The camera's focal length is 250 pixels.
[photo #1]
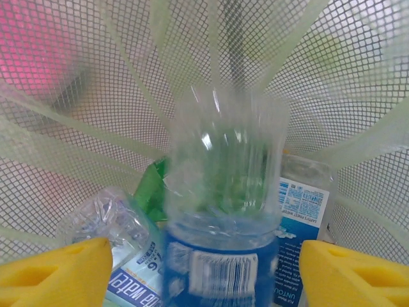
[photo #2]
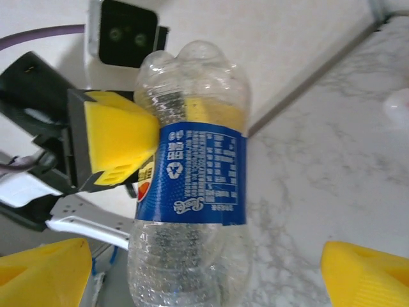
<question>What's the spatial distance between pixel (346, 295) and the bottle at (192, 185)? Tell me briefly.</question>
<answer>Around 6.5 centimetres, point to point.</answer>
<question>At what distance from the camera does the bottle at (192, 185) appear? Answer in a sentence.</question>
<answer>I'd estimate 10.7 centimetres.</answer>
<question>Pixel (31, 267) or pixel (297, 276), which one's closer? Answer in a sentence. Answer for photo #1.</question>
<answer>Pixel (31, 267) is closer.</answer>
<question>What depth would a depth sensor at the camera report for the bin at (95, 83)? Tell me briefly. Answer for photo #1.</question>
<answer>16.9 centimetres from the camera.</answer>
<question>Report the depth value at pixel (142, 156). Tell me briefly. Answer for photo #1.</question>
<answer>Looks like 25.5 centimetres.</answer>
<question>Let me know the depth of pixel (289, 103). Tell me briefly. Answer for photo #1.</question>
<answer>21.2 centimetres from the camera.</answer>
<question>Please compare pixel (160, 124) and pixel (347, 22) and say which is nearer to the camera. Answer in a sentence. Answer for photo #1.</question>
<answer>It's pixel (347, 22).</answer>
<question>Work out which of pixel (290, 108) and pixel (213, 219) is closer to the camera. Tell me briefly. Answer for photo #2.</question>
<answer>pixel (213, 219)</answer>
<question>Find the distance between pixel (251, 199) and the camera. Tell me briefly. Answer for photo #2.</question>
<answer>Around 58.6 centimetres.</answer>
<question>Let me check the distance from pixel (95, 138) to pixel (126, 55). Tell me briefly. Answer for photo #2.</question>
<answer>Around 8.8 centimetres, point to point.</answer>
